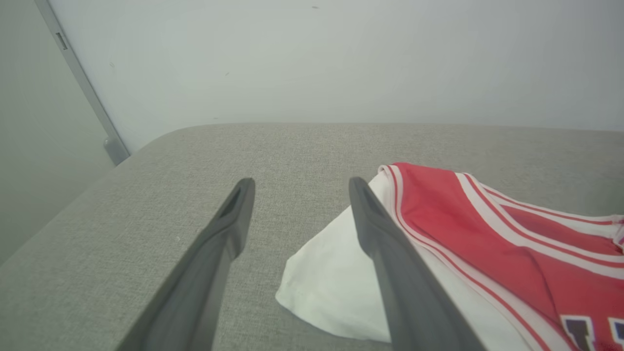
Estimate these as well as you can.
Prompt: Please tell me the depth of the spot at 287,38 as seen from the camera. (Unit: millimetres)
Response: 487 mm

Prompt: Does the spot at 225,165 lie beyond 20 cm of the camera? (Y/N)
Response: Y

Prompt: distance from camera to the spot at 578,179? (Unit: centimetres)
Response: 23.8 cm

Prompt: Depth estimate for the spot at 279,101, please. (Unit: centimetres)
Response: 56.9 cm

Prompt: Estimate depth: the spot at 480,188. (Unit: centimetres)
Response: 20.9 cm

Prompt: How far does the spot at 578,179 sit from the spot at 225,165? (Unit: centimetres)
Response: 40.0 cm

